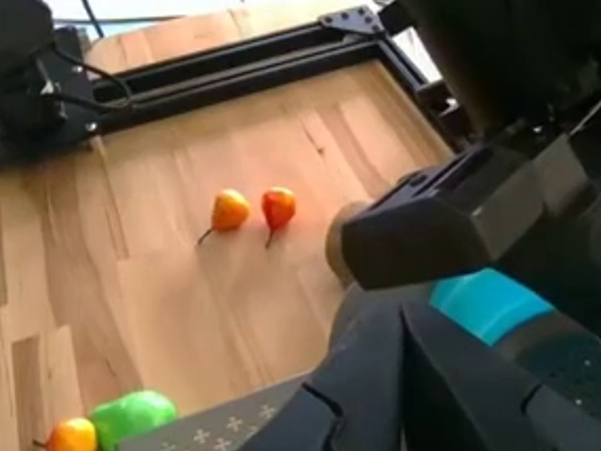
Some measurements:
The distance between the lens and the surface at [498, 222] is 163 millimeters.
The picture puts the surface at [429, 64] at a depth of 706 millimeters.
The picture puts the surface at [502, 131] at a depth of 194 millimeters.
